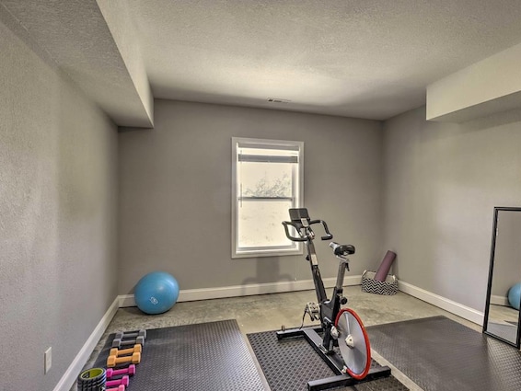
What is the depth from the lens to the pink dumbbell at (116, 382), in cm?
227.1
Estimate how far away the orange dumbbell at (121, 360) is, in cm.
257.6
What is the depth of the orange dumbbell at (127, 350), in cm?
269.7
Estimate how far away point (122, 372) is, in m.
2.432
